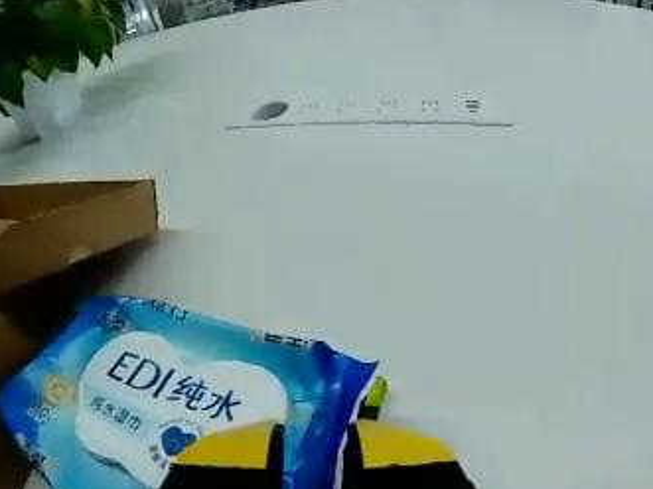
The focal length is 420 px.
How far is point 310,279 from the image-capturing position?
10.04 inches

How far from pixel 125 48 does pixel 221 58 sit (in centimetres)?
56.0

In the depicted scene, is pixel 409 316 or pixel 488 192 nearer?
pixel 409 316

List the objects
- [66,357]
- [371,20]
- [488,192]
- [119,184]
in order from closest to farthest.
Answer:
[66,357]
[488,192]
[119,184]
[371,20]

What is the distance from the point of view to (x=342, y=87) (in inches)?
17.60

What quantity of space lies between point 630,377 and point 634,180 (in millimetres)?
175

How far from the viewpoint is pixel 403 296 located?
233 mm

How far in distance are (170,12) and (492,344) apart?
555.2cm

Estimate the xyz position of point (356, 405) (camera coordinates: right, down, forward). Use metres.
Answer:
(0.011, 0.060, 0.148)

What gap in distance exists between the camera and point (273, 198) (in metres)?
0.321

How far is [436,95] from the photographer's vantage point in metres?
0.395

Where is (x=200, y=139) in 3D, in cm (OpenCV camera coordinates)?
(-13.5, -11.4, 42.3)

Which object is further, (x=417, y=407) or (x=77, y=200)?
(x=77, y=200)

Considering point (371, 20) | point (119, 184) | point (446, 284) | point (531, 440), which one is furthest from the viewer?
point (371, 20)

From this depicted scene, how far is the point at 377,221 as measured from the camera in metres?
0.281

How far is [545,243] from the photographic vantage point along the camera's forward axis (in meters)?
0.238

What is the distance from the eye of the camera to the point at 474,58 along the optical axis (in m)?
0.455

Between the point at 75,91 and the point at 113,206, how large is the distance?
53.3cm

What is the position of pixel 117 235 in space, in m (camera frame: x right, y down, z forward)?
(-0.142, -0.006, 0.258)

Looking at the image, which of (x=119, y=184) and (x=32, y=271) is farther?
(x=119, y=184)

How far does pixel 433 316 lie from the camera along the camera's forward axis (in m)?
0.220

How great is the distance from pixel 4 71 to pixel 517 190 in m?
0.647
